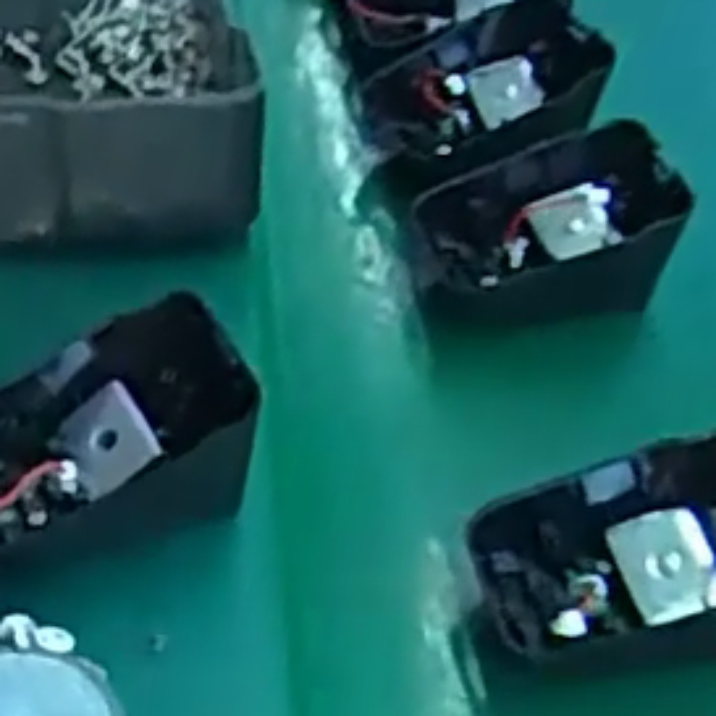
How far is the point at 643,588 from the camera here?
342 millimetres

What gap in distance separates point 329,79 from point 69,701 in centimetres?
28.5

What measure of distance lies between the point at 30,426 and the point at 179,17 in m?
0.172

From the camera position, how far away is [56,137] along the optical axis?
393 mm

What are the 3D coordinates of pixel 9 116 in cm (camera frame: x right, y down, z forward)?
(-8.8, -6.1, 38.6)

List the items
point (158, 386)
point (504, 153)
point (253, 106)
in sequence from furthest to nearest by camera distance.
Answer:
point (504, 153) → point (253, 106) → point (158, 386)

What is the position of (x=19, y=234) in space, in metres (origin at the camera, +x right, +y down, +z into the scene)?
(-0.092, -0.033, 0.414)

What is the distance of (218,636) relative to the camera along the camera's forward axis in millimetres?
334

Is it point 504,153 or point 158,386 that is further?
point 504,153

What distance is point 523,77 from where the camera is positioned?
0.479 metres

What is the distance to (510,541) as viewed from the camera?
352 mm

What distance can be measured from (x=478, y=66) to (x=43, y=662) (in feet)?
0.851

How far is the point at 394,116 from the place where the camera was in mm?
469

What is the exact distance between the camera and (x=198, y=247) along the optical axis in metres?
0.418

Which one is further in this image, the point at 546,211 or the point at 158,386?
the point at 546,211

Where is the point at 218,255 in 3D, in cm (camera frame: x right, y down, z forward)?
(-3.8, -2.8, 41.8)

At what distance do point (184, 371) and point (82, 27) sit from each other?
0.594 ft

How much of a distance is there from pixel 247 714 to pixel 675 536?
105mm

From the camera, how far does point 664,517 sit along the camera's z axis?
1.155 feet

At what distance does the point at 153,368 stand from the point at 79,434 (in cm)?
2.4

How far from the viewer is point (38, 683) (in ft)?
0.927

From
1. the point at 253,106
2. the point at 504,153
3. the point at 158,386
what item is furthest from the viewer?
the point at 504,153

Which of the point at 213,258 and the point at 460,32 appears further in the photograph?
the point at 460,32
